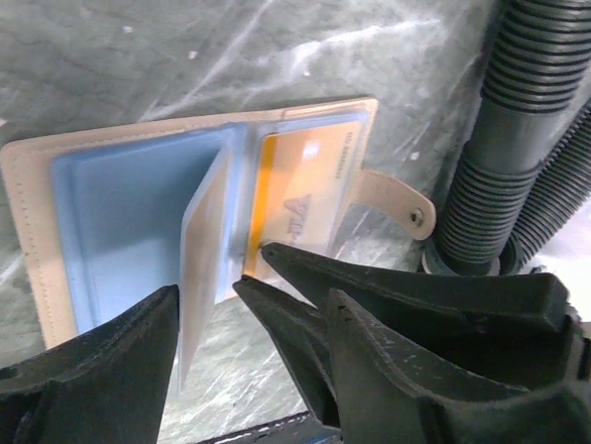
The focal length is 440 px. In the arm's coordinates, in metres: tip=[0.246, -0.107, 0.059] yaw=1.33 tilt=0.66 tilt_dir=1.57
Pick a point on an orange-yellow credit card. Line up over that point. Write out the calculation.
Orange-yellow credit card: pixel (308, 167)
Going straight down, the gripper lands at: (202, 241)
Error right in the picture: about 0.061 m
Error up in the picture: about 0.007 m
Picture right, in the arm's axes = (cos(yaw), sin(yaw)) = (cos(1.33), sin(1.33)) = (0.238, 0.971)
Picture up, in the arm's axes = (-sin(yaw), cos(yaw)) = (-0.971, 0.238)
Move = error right * picture right + error up * picture up = 0.061 * (0.238, 0.971) + 0.007 * (-0.971, 0.238) = (0.008, 0.061) m
Goal = tip + move = (0.246, -0.107) + (0.008, 0.061) = (0.254, -0.046) m
Distance to move = sqrt(0.008^2 + 0.061^2) = 0.062 m
Lined up to begin with (within 0.02 m)? 0.062 >= 0.02, so no
